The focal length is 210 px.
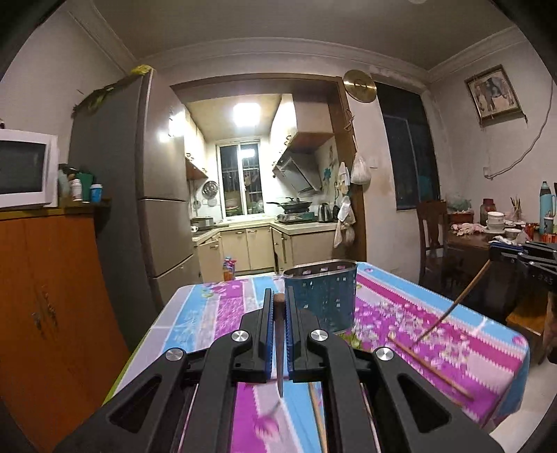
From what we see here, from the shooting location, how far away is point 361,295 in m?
0.563

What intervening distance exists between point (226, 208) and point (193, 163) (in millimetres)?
1372

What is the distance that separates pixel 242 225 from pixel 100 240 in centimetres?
247.7

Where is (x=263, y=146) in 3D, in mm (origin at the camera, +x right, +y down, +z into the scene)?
(-250, -1622, 3619)

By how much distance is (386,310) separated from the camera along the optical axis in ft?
1.480

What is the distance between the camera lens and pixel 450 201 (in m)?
1.690

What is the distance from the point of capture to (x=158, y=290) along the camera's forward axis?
82.6 cm

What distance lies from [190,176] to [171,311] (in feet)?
9.486

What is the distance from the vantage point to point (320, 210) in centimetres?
220.2

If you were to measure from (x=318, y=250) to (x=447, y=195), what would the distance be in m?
1.627

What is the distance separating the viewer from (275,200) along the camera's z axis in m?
3.685

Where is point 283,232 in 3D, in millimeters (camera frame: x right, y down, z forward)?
(60, -44, 2073)

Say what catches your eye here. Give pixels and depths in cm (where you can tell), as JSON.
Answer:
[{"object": "blue holder", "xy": [320, 296], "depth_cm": 37.8}, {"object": "worktop", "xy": [470, 335]}]

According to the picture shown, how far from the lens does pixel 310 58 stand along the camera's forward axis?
1409 millimetres

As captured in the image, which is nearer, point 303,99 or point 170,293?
point 170,293

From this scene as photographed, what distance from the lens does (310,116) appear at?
1.751 metres

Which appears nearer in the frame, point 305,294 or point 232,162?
point 305,294

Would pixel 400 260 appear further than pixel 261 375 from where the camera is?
Yes
